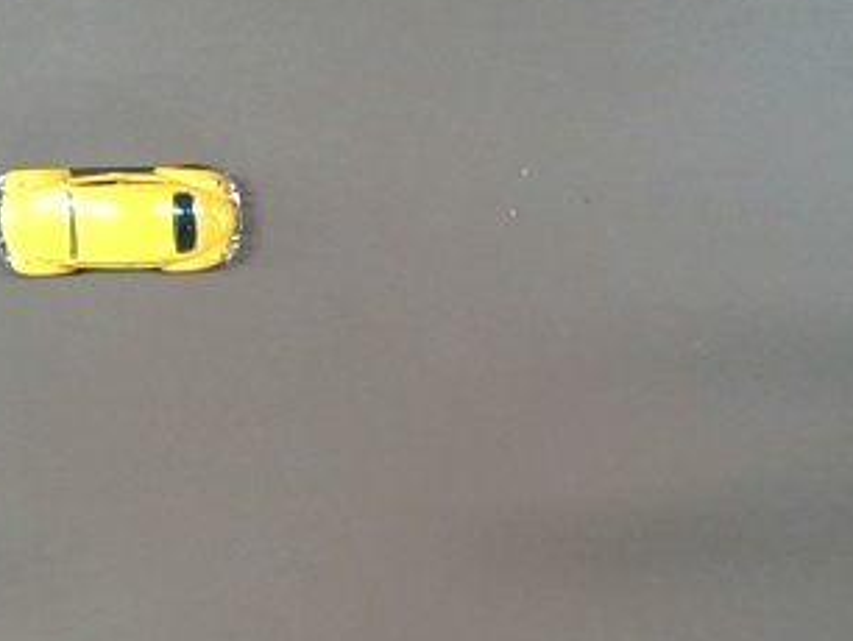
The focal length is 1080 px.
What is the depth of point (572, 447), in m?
0.526
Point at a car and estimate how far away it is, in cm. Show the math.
Pixel: (118, 224)
Endpoints: (117, 171), (117, 271)
Size in pixels = 271 - 171 = 100 px
Physical size ~ 4.4 cm
Distance = focal length * physical size / size in pixels = 1080 * 4.4 / 100 = 47.5 cm
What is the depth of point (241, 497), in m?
0.536
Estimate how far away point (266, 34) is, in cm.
47.8
